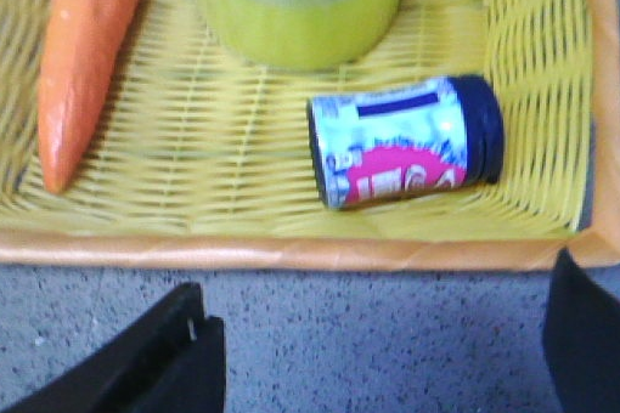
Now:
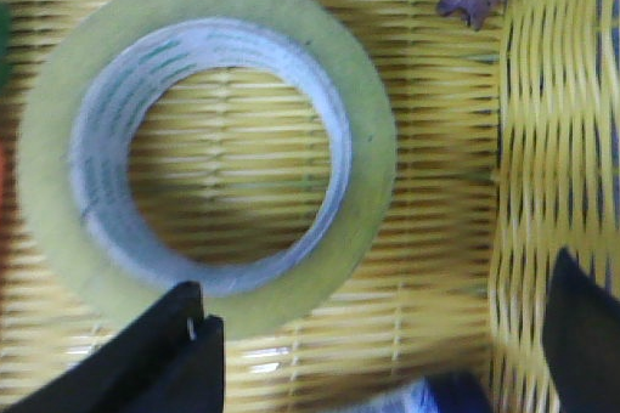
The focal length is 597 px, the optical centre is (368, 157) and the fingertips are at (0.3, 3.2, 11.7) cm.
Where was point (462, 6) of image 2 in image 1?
out of view
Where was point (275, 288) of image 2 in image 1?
out of view
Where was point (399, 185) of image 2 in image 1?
[417, 2]
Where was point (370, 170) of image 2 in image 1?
out of view
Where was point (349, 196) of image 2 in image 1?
out of view
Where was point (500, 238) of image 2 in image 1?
[491, 36]
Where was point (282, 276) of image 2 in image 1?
out of view
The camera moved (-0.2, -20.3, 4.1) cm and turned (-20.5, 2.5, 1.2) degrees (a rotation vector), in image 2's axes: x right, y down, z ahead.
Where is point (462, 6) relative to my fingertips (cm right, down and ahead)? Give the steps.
In image 1: out of view, so can't triangulate
Estimated depth ≈ 22.6 cm
Right of the camera = (x − centre x) × depth / focal length = (462 − 368) × 22.6 / 597 = 3.6 cm
Down from the camera = (y − centre y) × depth / focal length = (6 − 157) × 22.6 / 597 = -5.7 cm
From the fingertips = (right, down, depth) − fingertips = (3.6, -5.7, 22.6) − (0.3, 3.2, 11.7) = (3.3, -8.9, 10.9) cm
If I closed now, would that point be between the fingertips? no
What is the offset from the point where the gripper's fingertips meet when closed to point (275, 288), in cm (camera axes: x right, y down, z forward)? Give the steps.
In image 1: out of view, so can't triangulate
Estimated depth ≈ 17.8 cm
Right of the camera = (x − centre x) × depth / focal length = (275 − 368) × 17.8 / 597 = -2.8 cm
Down from the camera = (y − centre y) × depth / focal length = (288 − 157) × 17.8 / 597 = 3.9 cm
From the fingertips = (right, down, depth) − fingertips = (-2.8, 3.9, 17.8) − (0.3, 3.2, 11.7) = (-3.1, 0.7, 6.1) cm
If I closed now, would that point be between the fingertips? no
